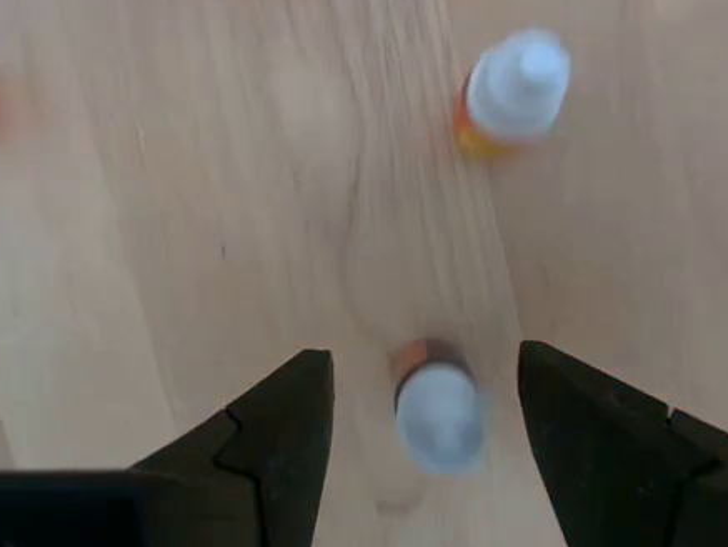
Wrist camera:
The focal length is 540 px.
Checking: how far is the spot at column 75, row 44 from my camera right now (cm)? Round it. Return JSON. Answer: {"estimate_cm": 13}
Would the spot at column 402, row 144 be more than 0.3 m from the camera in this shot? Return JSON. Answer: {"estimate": false}
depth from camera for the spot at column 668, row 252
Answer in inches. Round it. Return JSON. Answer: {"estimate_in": 5}
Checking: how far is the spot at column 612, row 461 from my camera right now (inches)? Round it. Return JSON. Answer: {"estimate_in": 3}
